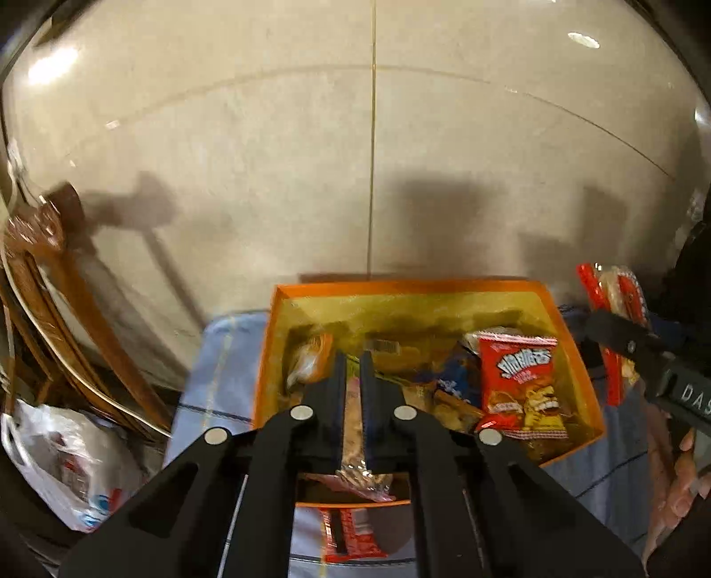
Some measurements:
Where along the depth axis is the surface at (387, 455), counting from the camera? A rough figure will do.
7 centimeters or so.

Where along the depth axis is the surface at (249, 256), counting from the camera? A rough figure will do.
32 centimeters or so.

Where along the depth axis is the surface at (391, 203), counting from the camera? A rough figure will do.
26 centimeters or so.

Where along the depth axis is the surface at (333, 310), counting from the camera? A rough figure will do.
32 centimeters or so.

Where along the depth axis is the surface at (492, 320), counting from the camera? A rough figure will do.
33 centimeters or so.

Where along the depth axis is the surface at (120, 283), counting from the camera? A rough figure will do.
38 centimeters or so.

